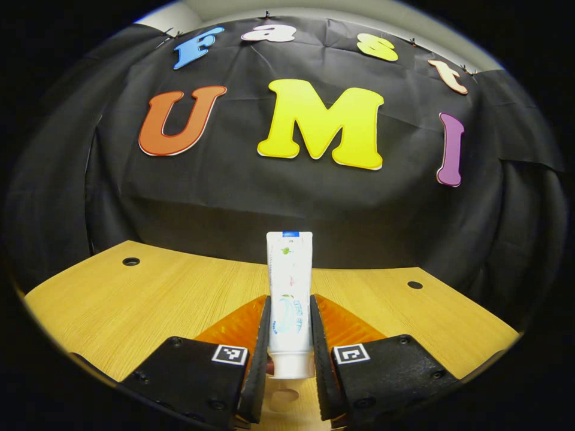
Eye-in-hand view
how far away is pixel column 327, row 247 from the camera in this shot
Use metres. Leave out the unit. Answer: 0.537
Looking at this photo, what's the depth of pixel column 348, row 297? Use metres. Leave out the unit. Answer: 0.402
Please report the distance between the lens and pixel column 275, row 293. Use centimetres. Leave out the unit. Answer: 11.9
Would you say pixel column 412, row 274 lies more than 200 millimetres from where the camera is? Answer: yes
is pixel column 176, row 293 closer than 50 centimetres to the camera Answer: yes
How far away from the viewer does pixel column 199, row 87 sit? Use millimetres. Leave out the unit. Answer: 453
